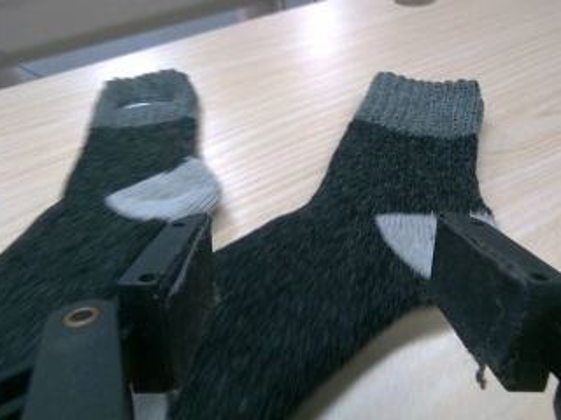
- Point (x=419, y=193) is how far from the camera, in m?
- roughly 0.21m
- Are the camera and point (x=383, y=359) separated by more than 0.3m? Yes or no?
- no
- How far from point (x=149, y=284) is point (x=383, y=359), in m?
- roughly 0.12m
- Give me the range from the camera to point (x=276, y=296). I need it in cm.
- roughly 17cm
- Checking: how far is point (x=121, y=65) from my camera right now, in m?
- roughly 0.38m
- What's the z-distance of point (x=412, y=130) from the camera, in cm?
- roughly 25cm
